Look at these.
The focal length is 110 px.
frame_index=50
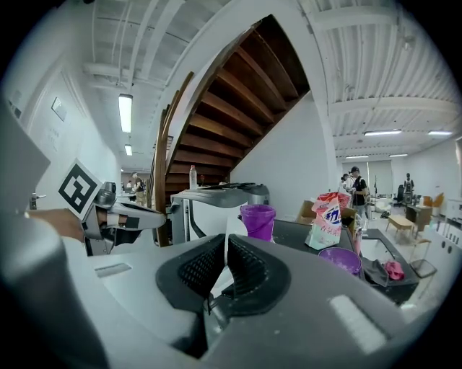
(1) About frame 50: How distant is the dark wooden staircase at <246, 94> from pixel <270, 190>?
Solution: 134.2 centimetres
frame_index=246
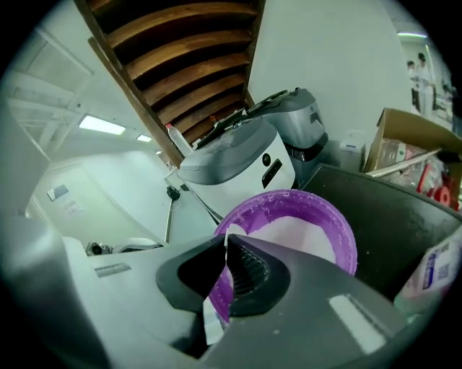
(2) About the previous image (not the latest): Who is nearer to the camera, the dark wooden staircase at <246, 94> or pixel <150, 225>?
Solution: pixel <150, 225>
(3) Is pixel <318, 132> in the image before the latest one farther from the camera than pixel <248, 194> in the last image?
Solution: yes
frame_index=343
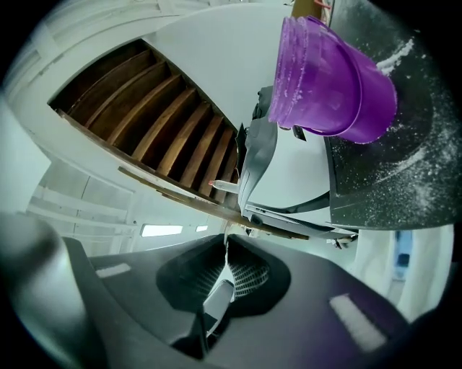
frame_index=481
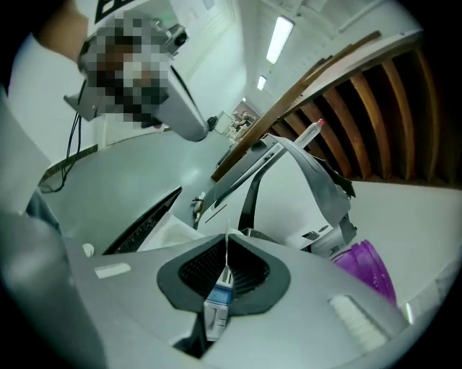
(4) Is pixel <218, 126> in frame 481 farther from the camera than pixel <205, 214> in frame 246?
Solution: yes
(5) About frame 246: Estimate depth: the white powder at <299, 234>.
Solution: 14.5 centimetres
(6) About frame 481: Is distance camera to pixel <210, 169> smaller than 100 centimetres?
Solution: no
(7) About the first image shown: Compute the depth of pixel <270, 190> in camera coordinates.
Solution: 162.3 centimetres
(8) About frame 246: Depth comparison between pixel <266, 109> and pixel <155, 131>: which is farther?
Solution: pixel <155, 131>
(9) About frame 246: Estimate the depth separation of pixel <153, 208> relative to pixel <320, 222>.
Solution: 213.2 centimetres
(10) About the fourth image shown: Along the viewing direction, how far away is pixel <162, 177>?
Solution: 121.1 centimetres
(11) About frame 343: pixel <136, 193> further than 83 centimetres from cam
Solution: yes
